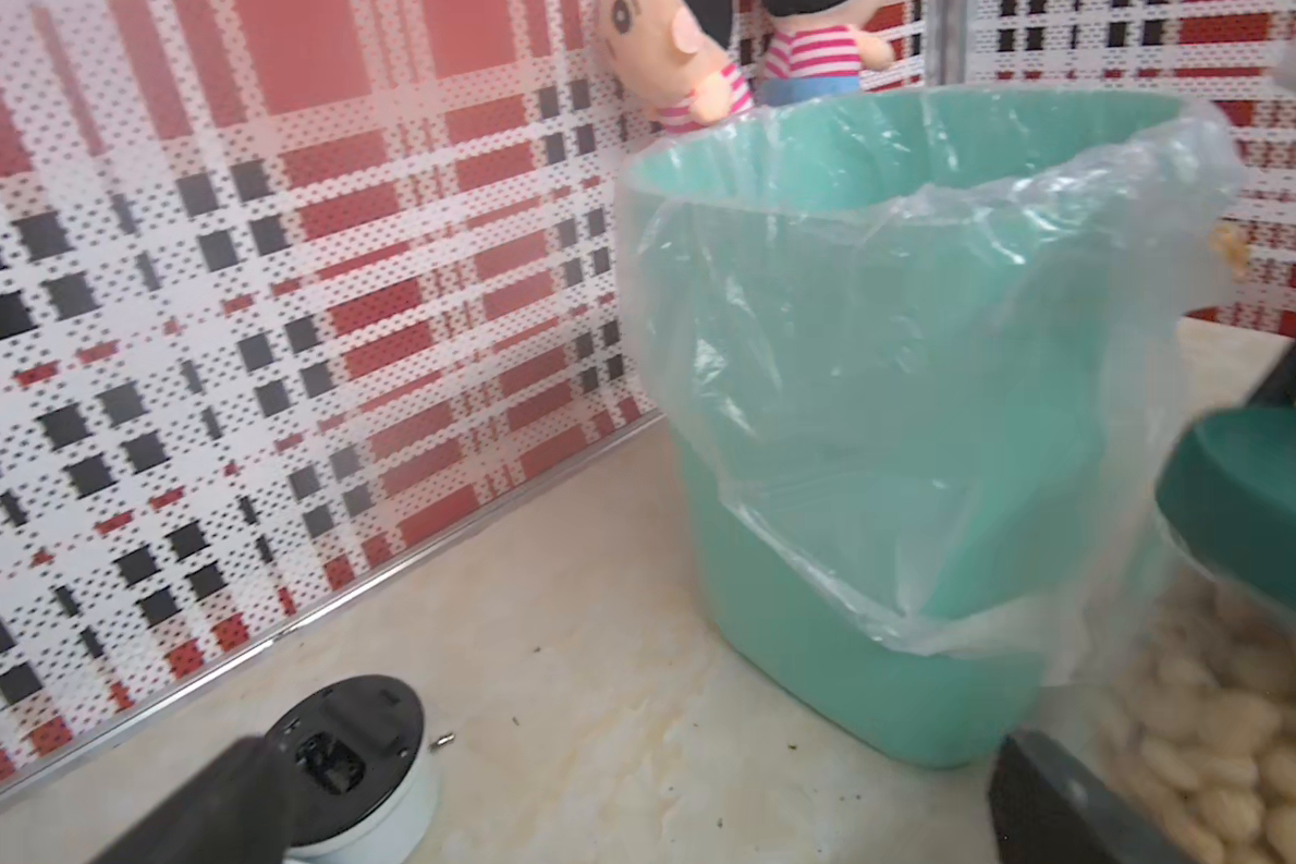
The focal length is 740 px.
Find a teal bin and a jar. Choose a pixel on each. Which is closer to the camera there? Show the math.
Teal bin: pixel (916, 275), depth ≈ 22.8 cm
Jar: pixel (1249, 710), depth ≈ 18.9 cm
Depths: 18.9 < 22.8
Answer: jar
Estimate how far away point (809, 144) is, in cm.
44.5
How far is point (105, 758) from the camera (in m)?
0.43
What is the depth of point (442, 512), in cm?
62.8
